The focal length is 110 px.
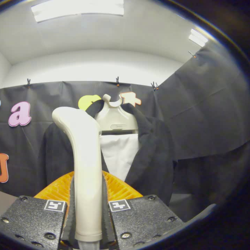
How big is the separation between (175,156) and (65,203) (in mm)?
345

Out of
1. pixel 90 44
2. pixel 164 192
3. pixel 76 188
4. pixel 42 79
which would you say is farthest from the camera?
pixel 90 44

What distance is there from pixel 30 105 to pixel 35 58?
47.80 inches

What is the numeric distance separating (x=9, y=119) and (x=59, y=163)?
0.72 m

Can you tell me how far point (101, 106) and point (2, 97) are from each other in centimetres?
93.3

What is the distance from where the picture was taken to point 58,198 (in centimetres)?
6.1

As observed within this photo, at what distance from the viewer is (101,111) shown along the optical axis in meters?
0.31

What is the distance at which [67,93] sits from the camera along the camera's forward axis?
71.8 centimetres

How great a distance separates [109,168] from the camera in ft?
0.77

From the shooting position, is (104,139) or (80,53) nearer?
(104,139)

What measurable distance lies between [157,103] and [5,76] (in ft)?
6.59

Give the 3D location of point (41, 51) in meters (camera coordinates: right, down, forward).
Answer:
(-1.061, -1.284, 0.926)

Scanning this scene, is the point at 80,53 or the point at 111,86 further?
the point at 80,53

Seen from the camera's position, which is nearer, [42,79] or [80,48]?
[42,79]

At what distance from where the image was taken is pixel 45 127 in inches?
22.87

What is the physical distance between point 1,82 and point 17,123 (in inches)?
42.36

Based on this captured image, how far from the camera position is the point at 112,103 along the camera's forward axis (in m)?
0.33

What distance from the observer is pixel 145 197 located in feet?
0.23

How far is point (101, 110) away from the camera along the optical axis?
0.31 m

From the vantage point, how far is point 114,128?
0.963ft

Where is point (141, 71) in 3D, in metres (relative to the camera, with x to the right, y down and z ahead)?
(0.274, -0.782, 1.296)

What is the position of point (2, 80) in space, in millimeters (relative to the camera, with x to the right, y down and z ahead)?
(-1530, -746, 659)

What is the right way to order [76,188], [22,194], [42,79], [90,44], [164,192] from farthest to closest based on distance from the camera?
1. [90,44]
2. [42,79]
3. [22,194]
4. [164,192]
5. [76,188]
